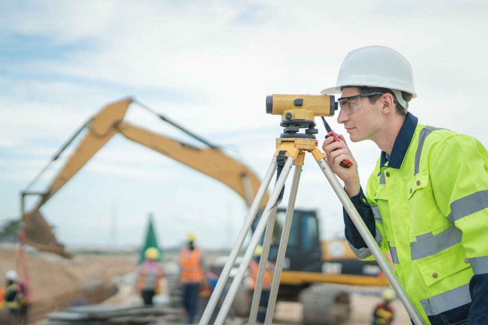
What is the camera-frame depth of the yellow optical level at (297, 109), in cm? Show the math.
Edges: (265, 107), (337, 107)
Real size across the view ≈ 32.2 cm
Apparent size = 337 - 265 = 72 px
Focal length ≈ 480 px
Depth = focal length × real size / apparent size = 480 × 32.2 / 72 = 214.7 cm
